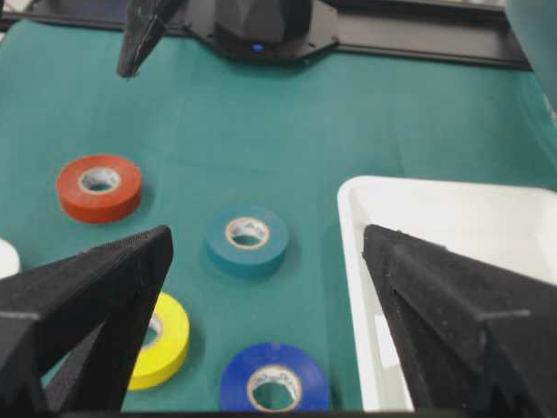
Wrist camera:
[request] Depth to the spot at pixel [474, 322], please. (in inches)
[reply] 3.4
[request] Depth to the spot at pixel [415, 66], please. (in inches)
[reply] 30.2
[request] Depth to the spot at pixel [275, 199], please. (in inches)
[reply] 21.6
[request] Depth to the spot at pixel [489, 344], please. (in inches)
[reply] 3.2
